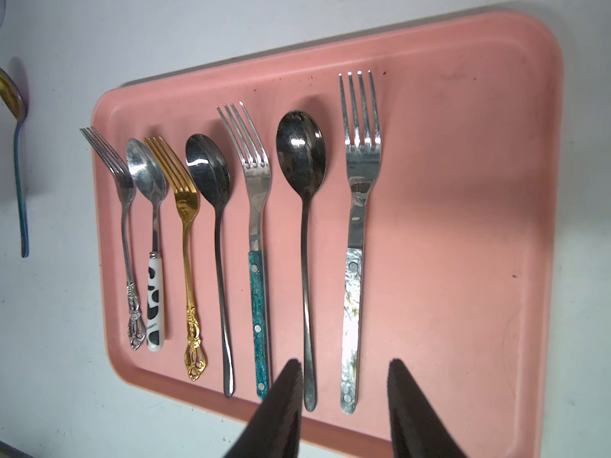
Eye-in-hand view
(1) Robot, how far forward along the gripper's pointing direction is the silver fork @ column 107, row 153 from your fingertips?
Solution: 18.0 cm.
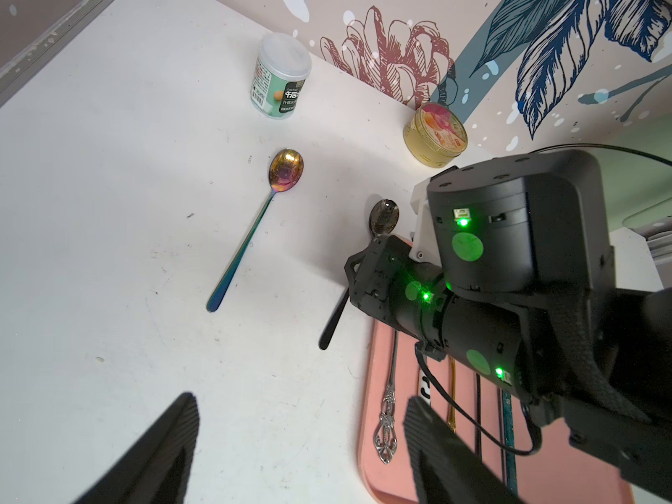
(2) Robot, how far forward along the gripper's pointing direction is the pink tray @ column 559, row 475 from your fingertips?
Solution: 12.2 cm.
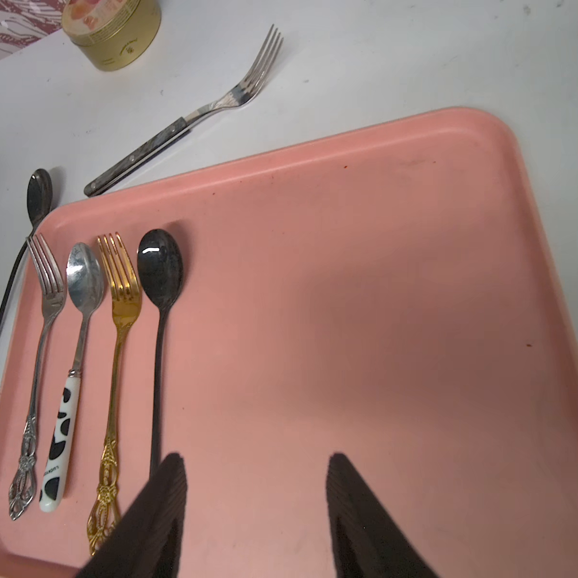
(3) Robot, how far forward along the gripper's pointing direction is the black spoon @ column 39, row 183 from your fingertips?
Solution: 26.3 cm.
